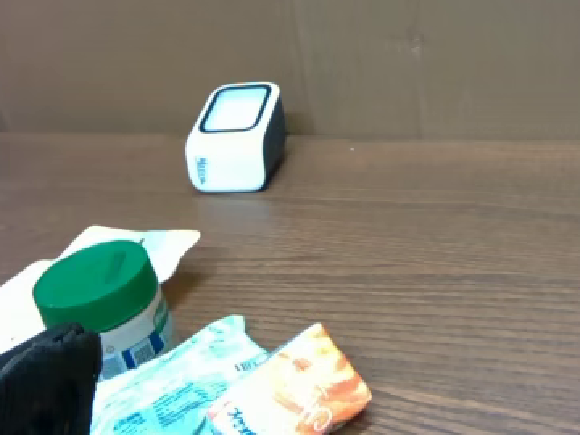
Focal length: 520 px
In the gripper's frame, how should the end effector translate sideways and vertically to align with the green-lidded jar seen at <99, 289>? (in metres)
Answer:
0.156 to the left, 0.121 down
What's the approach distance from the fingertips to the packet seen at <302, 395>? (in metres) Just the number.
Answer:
0.126
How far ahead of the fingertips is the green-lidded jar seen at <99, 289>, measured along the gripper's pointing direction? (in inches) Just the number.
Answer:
6.6
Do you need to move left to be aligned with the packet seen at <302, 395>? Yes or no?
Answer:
Yes.
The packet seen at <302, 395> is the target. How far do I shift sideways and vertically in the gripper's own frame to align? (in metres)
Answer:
0.035 to the left, 0.156 down
